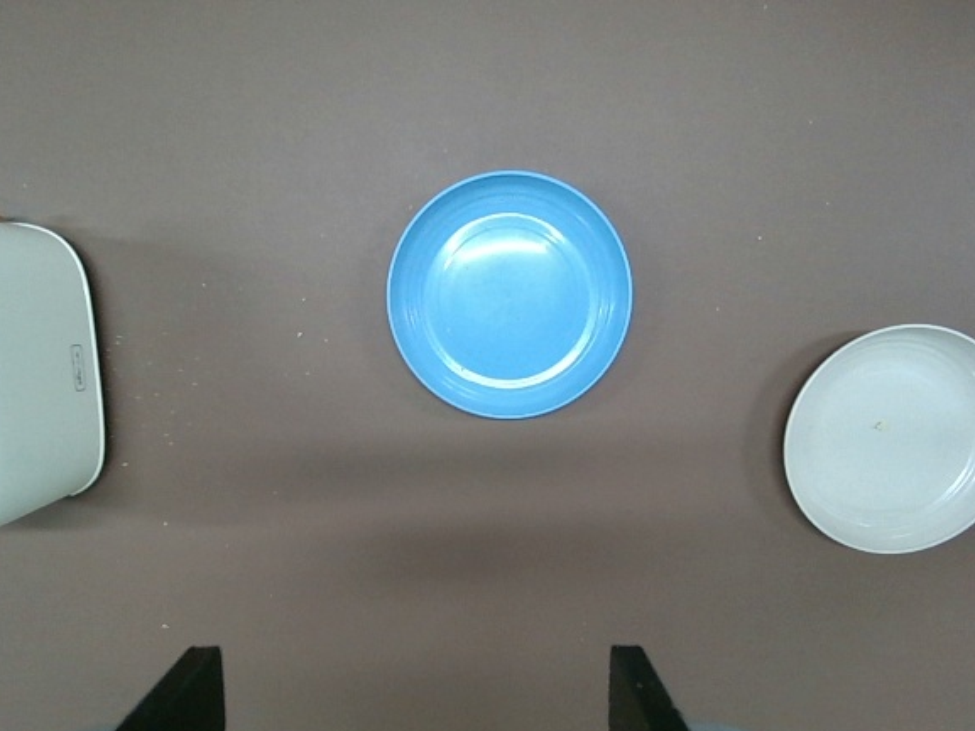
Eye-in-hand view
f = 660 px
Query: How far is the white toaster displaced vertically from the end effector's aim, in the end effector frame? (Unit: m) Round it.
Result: up by 0.03 m
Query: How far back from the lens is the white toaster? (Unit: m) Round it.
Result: about 0.45 m
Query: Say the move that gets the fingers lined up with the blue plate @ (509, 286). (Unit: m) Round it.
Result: right by 0.05 m, up by 0.13 m
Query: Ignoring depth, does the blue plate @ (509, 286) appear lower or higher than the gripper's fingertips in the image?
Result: higher
